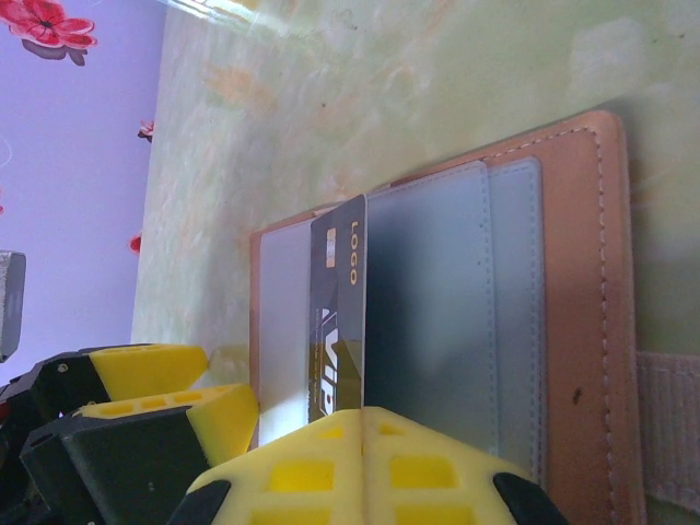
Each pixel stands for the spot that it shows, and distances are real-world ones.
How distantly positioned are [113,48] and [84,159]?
0.176 m

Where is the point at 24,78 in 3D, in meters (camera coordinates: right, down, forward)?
(-0.443, -0.249, 0.568)

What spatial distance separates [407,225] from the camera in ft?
0.356

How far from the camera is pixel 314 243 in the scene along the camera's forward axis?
132 millimetres

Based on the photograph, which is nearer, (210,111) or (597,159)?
(597,159)

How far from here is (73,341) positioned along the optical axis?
578 millimetres

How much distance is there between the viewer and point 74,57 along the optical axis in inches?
23.72

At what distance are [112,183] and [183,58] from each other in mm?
263

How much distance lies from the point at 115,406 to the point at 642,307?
0.160 metres

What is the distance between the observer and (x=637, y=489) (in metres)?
0.066

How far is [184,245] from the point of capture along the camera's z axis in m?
0.349

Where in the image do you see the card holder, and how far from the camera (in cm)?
(570, 327), 7.6 cm

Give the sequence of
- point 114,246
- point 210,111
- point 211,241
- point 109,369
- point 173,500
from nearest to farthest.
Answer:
point 173,500, point 109,369, point 211,241, point 210,111, point 114,246

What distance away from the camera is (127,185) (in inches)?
24.84

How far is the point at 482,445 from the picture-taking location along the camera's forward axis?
0.087m

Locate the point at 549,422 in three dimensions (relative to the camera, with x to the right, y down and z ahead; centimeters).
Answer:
(3.6, 2.9, 7.8)

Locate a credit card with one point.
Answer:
(339, 317)

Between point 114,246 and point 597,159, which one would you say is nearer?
point 597,159

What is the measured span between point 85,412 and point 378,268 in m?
0.113
